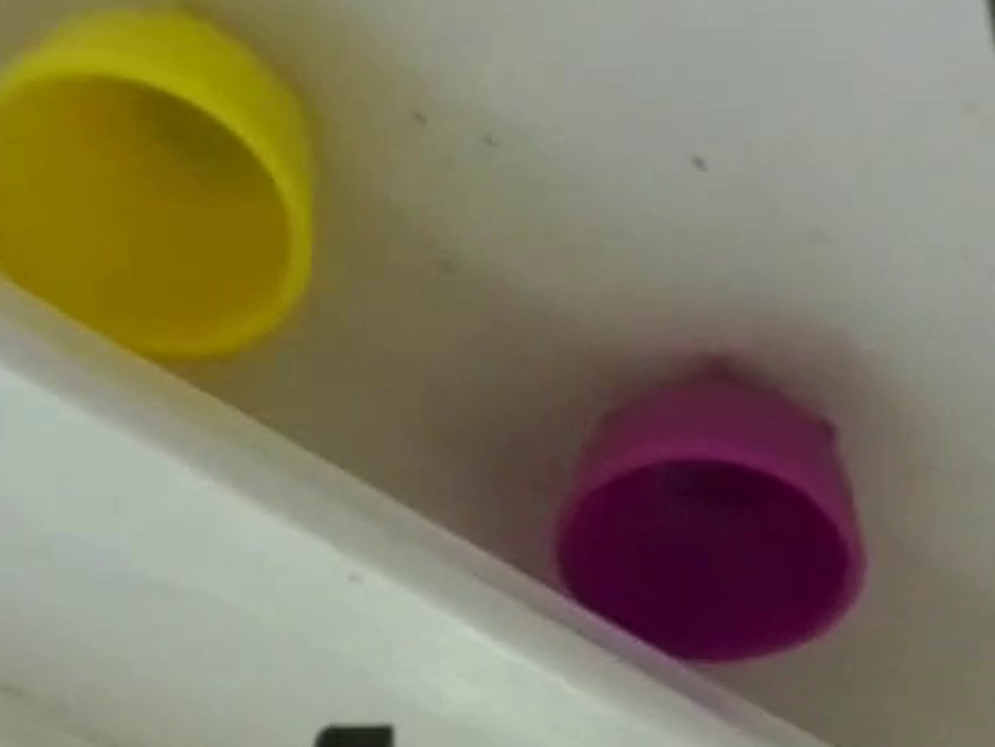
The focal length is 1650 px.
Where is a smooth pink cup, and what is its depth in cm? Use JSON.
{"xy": [714, 554], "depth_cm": 34.3}
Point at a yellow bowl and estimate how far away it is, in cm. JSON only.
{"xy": [141, 170], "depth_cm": 29.8}
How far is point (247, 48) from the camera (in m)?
0.289
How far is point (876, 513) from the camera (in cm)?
35.1
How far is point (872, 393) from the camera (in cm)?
32.7
